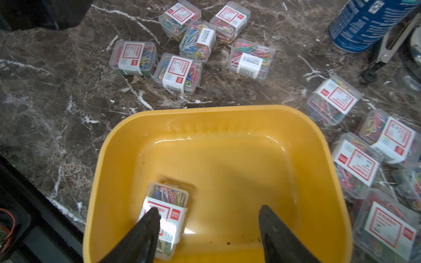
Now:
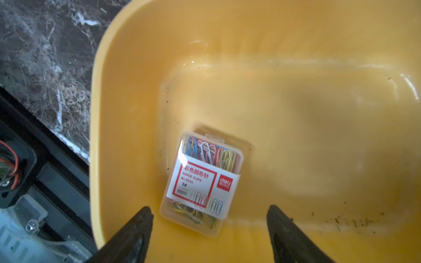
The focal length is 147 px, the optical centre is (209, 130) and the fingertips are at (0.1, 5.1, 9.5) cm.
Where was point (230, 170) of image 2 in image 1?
[180, 205]
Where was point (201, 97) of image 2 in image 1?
[165, 159]
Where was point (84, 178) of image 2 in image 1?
[66, 236]
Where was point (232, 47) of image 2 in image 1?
[181, 130]
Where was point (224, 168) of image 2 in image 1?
[176, 204]
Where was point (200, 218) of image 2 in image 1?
[158, 246]
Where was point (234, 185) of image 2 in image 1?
[182, 215]
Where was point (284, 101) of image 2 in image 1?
[214, 158]
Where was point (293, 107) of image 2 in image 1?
[219, 161]
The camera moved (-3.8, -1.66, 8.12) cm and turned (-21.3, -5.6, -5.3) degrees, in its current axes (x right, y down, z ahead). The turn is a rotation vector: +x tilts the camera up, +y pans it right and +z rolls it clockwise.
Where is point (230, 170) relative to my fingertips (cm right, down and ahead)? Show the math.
Same point in image 1: (180, 205)
Lens distortion: small
Without the rotation = (180, 205) rotated by (21.3, 5.6, 5.3) degrees = (193, 142)
Parallax in x = 193 − 230 = -37 px
Pixels from centre = 193 − 209 = -16 px
Depth = (focal length × move right − pixels from centre × move ahead) / parallax = (147 × (-3.8) − (-16) × 8.12) / (-37) = (-558.6 − (-129.92)) / (-37) = -428.68 / (-37) = 11.6 cm
Right of the camera ≈ 1.7 cm
Down from the camera ≈ 2.9 cm
From the fingertips = (right, down, depth) − fingertips = (1.7, 2.9, 11.6) − (0.1, 5.1, 9.5) = (1.6, -2.2, 2.1) cm
If I closed now, would that point be between the fingertips? no
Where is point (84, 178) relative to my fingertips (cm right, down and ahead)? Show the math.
Same point in image 1: (66, 236)
Lens distortion: small, but non-square pixels can throw off triangulation
Estimated depth ≈ 15.3 cm
Right of the camera ≈ -13.1 cm
Down from the camera ≈ 4.7 cm
From the fingertips = (right, down, depth) − fingertips = (-13.1, 4.7, 15.3) − (0.1, 5.1, 9.5) = (-13.2, -0.4, 5.8) cm
If I closed now, would that point be between the fingertips? no
